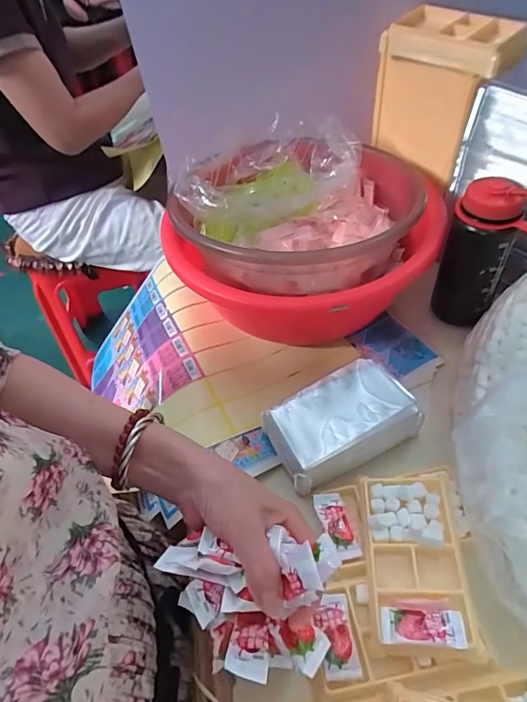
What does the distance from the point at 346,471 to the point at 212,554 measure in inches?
7.42

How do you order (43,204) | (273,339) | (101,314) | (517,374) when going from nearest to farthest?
(517,374), (273,339), (43,204), (101,314)

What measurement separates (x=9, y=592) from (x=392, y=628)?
0.854 ft

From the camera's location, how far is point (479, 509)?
331 millimetres

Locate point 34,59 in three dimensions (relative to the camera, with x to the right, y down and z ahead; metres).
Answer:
(-0.372, -0.475, 0.706)

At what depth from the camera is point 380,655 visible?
1.062ft

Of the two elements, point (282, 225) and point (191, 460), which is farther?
point (282, 225)

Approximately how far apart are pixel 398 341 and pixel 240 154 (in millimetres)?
326

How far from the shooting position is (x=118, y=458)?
32.6 centimetres

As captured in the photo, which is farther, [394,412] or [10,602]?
[394,412]

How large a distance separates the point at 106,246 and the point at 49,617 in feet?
2.717

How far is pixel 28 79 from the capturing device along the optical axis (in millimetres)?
722

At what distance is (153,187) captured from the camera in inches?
44.46

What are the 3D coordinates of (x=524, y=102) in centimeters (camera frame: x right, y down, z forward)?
(23.8, -22.6, 39.5)

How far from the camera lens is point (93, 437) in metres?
0.339

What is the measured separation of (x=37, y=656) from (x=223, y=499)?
124 millimetres

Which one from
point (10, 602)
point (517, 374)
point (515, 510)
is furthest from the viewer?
point (517, 374)

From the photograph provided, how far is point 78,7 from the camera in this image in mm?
2037

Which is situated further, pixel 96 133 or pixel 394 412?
pixel 96 133

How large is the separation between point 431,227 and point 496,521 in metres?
0.338

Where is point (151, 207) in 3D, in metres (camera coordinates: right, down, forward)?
(-0.243, -0.312, 0.944)

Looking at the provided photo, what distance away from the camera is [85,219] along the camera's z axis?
915mm

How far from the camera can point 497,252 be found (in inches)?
17.28
